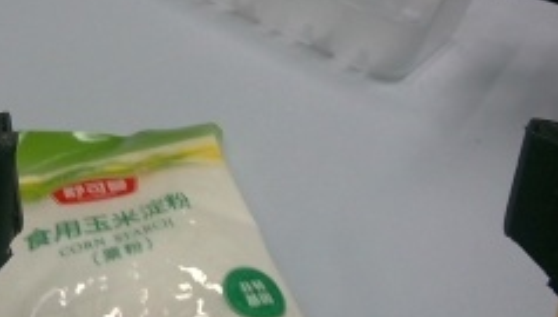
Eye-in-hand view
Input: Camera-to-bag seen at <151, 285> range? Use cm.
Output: 19.0 cm
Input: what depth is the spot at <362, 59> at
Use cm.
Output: 39.2 cm
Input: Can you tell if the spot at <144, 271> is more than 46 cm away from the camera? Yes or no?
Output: no
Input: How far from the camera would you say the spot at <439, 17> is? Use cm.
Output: 37.0 cm
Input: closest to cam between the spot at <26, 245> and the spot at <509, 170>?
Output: the spot at <26, 245>
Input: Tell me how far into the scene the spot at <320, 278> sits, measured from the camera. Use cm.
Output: 25.0 cm
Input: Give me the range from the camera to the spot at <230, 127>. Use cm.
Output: 32.3 cm
